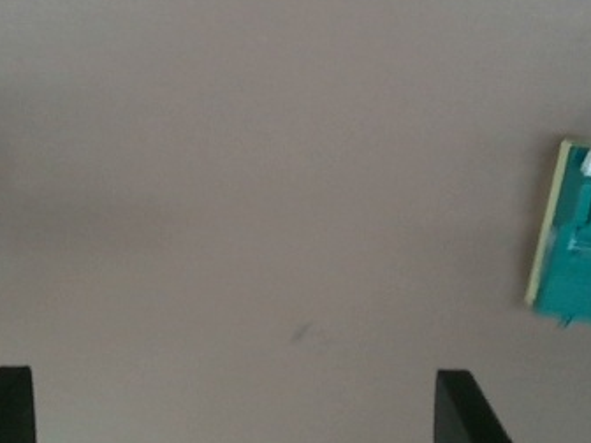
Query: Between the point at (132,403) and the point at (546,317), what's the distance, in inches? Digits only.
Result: 12.8
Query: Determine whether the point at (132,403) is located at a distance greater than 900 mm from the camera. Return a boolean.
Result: False
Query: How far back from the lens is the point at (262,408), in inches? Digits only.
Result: 21.7
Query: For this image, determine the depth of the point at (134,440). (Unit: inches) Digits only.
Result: 22.3
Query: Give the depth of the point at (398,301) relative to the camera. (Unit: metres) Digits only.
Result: 0.519
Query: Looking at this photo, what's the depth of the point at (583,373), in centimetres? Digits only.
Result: 53.2
